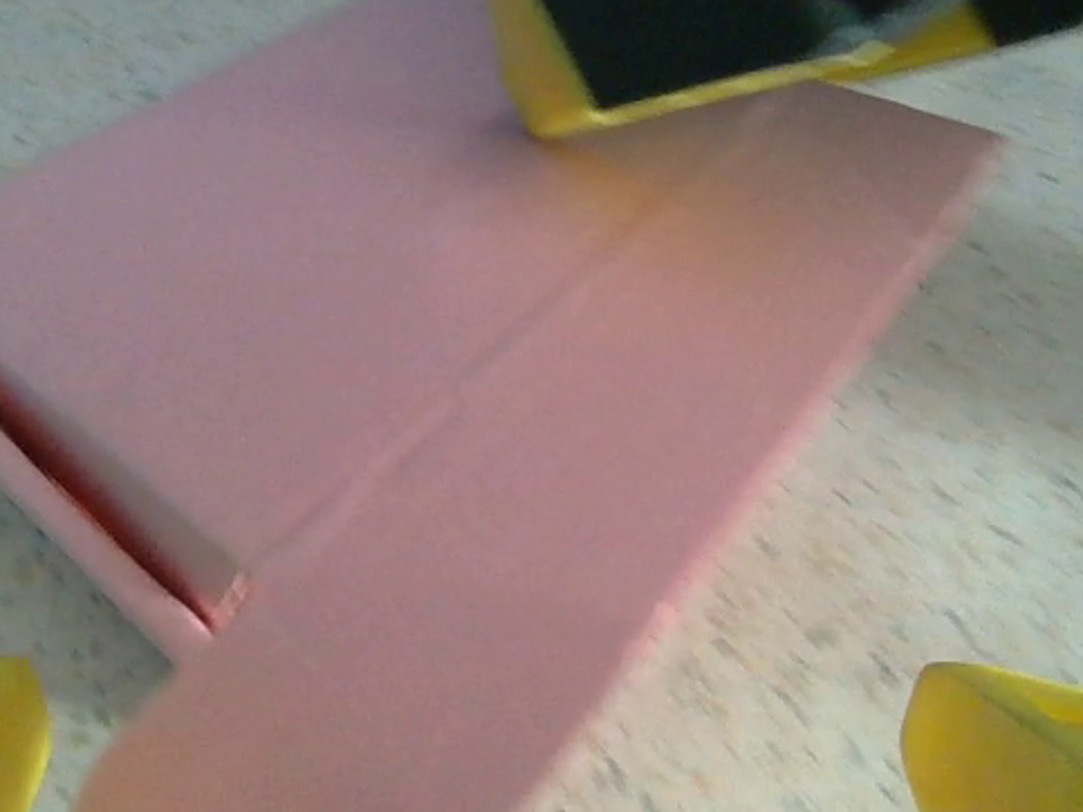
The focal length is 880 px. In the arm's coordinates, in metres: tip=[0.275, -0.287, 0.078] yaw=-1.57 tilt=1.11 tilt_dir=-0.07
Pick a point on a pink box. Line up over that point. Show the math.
Pink box: pixel (366, 377)
Going straight down, the gripper lands at: (463, 725)
Error right in the image: about -0.014 m
Error up in the image: about 0.049 m
Image right, in the arm's axes = (cos(yaw), sin(yaw)) = (cos(-1.57), sin(-1.57)) = (0.001, -1.000)
Image up, in the arm's axes = (-sin(yaw), cos(yaw)) = (1.000, 0.001)
Move = error right * image right + error up * image up = -0.014 * (0.001, -1.000) + 0.049 * (1.000, 0.001) = (0.049, 0.014) m
New position = tip + move = (0.275, -0.287) + (0.049, 0.014) = (0.324, -0.273) m
Distance to move = sqrt(0.049^2 + 0.014^2) = 0.051 m
Lined up before moving (within 0.02 m)? 0.051 >= 0.02, so no
